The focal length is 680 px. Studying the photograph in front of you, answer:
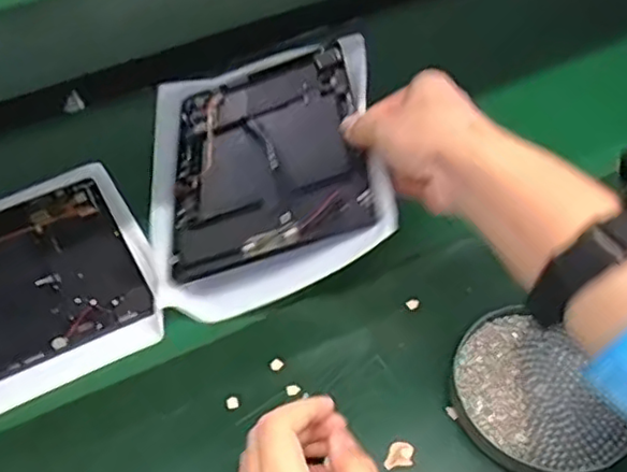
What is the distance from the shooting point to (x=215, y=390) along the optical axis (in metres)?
0.442

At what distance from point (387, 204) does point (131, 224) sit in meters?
0.213

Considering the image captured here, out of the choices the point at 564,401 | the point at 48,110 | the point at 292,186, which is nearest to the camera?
the point at 564,401

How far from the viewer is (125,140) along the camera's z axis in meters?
0.759

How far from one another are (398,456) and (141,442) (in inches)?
6.41

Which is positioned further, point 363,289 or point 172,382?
point 363,289

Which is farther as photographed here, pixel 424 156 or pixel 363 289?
pixel 363 289

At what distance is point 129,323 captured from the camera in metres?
0.481

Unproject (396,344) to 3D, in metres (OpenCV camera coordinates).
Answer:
(0.057, 0.075, 0.474)

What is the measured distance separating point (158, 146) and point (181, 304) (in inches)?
7.28

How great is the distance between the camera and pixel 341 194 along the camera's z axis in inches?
19.10

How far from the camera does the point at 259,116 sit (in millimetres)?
591

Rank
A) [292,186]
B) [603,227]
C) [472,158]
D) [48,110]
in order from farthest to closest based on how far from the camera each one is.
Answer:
1. [48,110]
2. [292,186]
3. [472,158]
4. [603,227]

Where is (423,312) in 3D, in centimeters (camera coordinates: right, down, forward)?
(7.8, 5.5, 49.1)

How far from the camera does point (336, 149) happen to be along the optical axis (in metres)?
0.518

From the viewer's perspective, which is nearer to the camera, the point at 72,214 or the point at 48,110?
the point at 72,214

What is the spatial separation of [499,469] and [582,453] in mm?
50

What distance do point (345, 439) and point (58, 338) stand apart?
0.225m

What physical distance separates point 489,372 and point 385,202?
13.0 centimetres

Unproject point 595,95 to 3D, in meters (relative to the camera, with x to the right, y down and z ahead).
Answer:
(0.324, -0.161, 0.827)

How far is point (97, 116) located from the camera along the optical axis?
0.749 m

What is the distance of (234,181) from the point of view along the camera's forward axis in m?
0.541

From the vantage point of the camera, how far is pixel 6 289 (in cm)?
50.0
